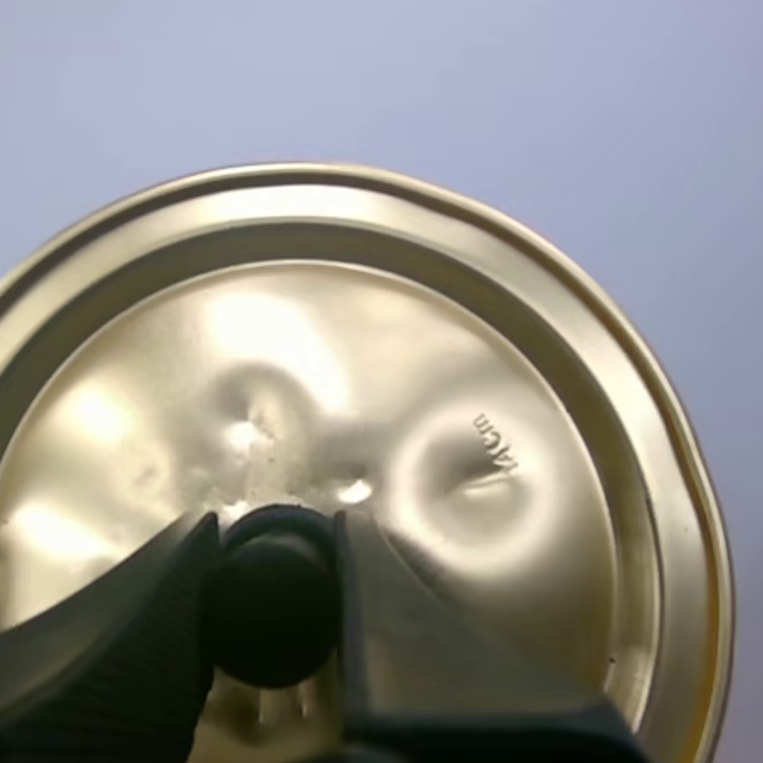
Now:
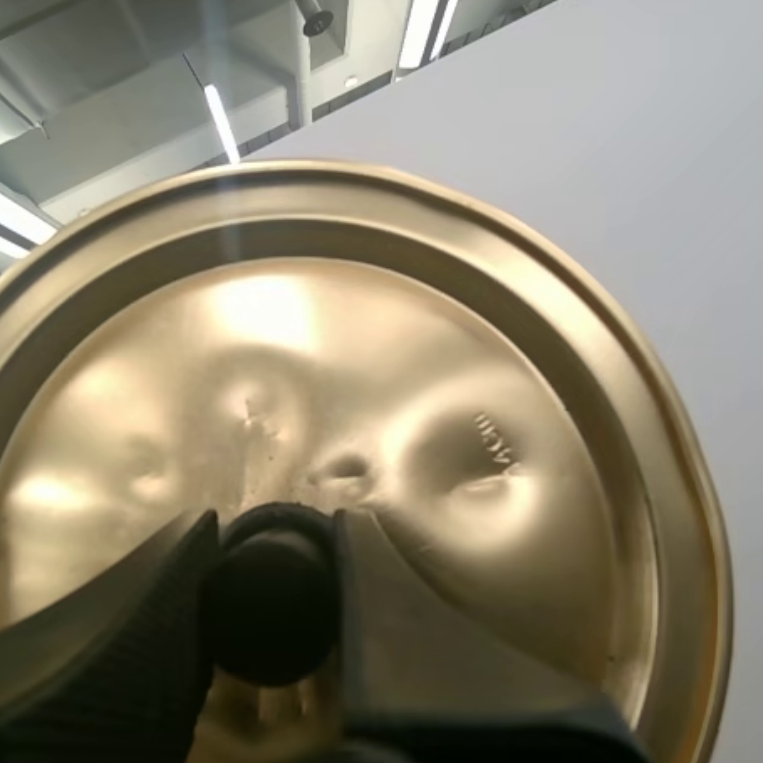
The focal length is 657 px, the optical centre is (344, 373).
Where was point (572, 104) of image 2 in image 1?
out of view
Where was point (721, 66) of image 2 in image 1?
out of view
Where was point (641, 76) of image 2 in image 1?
out of view
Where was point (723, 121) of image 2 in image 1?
out of view
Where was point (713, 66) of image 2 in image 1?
out of view
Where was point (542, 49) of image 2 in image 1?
out of view
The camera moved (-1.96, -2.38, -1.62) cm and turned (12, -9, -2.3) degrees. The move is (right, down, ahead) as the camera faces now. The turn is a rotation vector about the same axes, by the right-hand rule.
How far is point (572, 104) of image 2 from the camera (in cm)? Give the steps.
Match in image 1: out of view, so can't triangulate
Depth ≈ 34.2 cm
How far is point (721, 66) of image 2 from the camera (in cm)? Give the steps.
Match in image 1: out of view, so can't triangulate
Depth ≈ 34.0 cm
